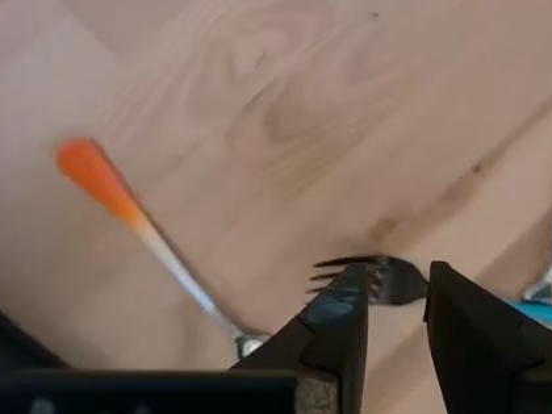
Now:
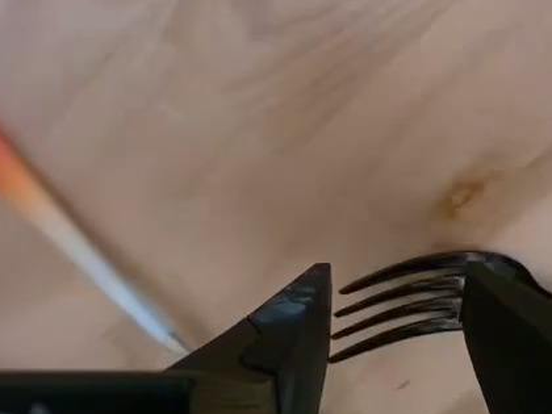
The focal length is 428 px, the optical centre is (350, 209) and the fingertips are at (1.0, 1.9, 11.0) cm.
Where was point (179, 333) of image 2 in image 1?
[219, 307]
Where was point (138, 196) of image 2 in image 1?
[201, 226]
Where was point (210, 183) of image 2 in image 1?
[241, 220]
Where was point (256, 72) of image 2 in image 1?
[271, 161]
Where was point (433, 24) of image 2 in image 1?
[368, 136]
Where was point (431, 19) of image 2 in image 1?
[367, 133]
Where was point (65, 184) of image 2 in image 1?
[160, 219]
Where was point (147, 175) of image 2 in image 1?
[207, 215]
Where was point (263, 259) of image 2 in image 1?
[267, 262]
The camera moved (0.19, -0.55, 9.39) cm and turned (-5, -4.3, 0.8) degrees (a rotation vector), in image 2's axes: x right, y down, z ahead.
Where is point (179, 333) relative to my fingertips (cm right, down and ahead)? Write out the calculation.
In image 1: (219, 307)
Lens distortion: small
Without the rotation = (219, 307) rotated by (5, 4.3, -0.8) degrees = (256, 268)
Disparity in x = 256 - 179 = 77 px
Pixels from centre = 256 - 350 = -94 px
Depth = (focal length * move right - pixels from centre * move ahead) / disparity = (428 * 0.19 - (-94) * 9.39) / 77 = (81.32 - (-882.66)) / 77 = 963.98 / 77 = 12.5 cm
Right of the camera = (x - centre x) * depth / focal length = (179 - 350) * 12.5 / 428 = -5.0 cm
Down from the camera = (y - centre y) * depth / focal length = (333 - 209) * 12.5 / 428 = 3.6 cm
From the fingertips = (right, down, depth) - fingertips = (-5.0, 3.6, 12.5) - (1.0, 1.9, 11.0) = (-6.0, 1.7, 1.5) cm
Would closing now pinch that exact spot? no
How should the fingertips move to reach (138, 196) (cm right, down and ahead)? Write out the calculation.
In image 1: (201, 226)
Lens distortion: small
Without the rotation = (201, 226) rotated by (5, 4.3, -0.8) degrees = (236, 190)
Disparity in x = 236 - 138 = 98 px
Pixels from centre = 236 - 350 = -114 px
Depth = (focal length * move right - pixels from centre * move ahead) / disparity = (428 * 0.19 - (-114) * 9.39) / 98 = (81.32 - (-1070.46)) / 98 = 1151.78 / 98 = 11.8 cm
Right of the camera = (x - centre x) * depth / focal length = (138 - 350) * 11.8 / 428 = -5.8 cm
Down from the camera = (y - centre y) * depth / focal length = (196 - 209) * 11.8 / 428 = -0.4 cm
From the fingertips = (right, down, depth) - fingertips = (-5.8, -0.4, 11.8) - (1.0, 1.9, 11.0) = (-6.8, -2.3, 0.8) cm
Would closing now pinch that exact spot? no
